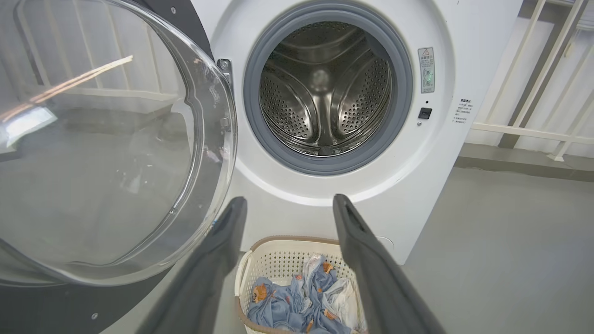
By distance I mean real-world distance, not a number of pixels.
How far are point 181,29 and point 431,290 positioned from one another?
0.768m

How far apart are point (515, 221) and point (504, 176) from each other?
436 millimetres

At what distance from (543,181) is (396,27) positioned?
1.456 meters

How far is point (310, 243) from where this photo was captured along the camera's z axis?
551 millimetres

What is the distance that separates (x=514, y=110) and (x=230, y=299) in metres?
1.665

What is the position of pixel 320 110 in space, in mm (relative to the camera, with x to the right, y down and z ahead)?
(80, -173, 755)

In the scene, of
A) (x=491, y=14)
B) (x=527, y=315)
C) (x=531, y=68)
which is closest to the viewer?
(x=491, y=14)

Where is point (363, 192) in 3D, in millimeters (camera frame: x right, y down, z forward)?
(153, 68, 525)

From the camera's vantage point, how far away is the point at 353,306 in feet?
1.550

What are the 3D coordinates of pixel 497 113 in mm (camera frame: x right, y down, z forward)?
(1132, -282, 1242)

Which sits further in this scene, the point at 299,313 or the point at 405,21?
the point at 299,313

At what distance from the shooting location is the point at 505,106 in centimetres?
122.2

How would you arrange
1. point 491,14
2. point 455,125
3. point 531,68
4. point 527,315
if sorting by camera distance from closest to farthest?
point 491,14
point 455,125
point 527,315
point 531,68

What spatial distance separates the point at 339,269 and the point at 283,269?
0.139m

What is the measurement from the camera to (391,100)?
1.444 ft

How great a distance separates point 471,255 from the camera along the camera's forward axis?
0.700 metres

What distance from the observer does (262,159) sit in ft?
1.639

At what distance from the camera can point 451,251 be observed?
0.709 m

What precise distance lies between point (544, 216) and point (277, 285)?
114.4 centimetres

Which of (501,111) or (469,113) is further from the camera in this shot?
(501,111)

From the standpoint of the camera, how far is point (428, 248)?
28.01 inches

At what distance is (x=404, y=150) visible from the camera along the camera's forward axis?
0.472 m

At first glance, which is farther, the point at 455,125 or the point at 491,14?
the point at 455,125
